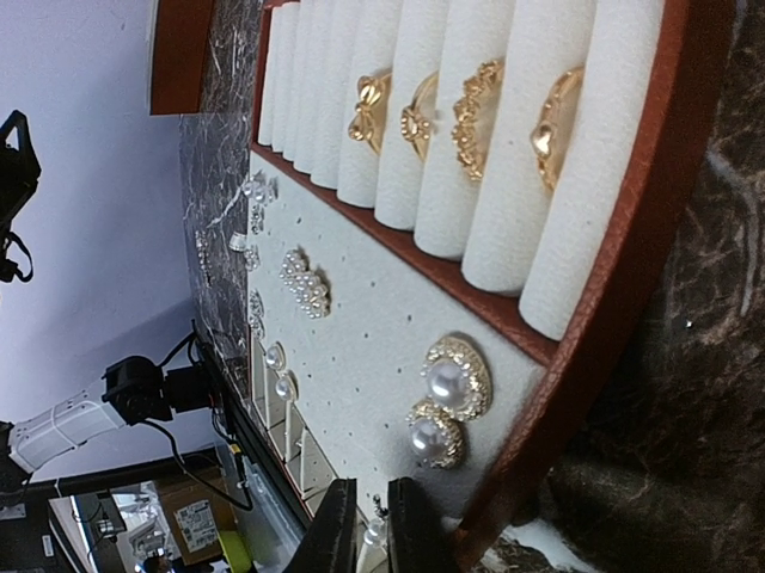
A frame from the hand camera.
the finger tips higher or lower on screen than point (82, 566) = higher
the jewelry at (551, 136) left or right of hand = right
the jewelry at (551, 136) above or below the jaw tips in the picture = above
